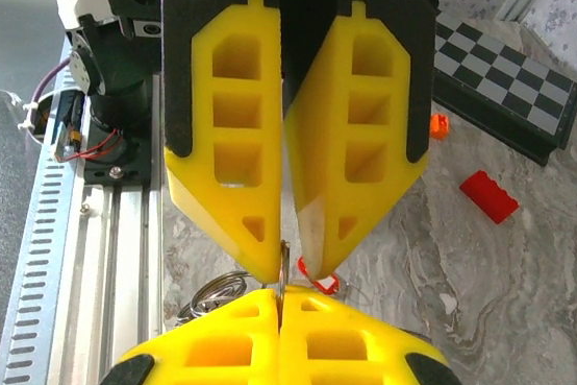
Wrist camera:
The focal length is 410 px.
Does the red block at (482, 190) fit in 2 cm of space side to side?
No

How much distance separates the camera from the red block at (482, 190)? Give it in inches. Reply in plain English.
From the viewpoint of this photo, the red block at (482, 190) is 19.8 in away.

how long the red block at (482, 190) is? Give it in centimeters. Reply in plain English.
Taking its longest dimension, the red block at (482, 190) measures about 6.2 cm.

